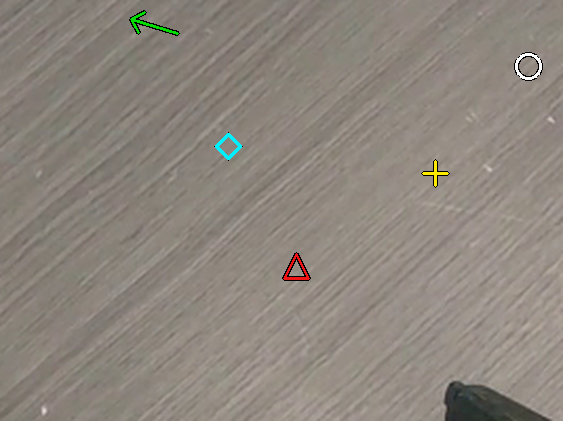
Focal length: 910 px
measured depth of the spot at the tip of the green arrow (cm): 38.3
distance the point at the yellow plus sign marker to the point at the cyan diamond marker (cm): 8.5
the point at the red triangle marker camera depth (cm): 36.7
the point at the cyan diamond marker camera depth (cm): 37.5
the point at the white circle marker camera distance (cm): 39.9
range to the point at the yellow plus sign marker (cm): 38.3
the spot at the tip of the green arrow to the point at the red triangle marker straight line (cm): 12.3
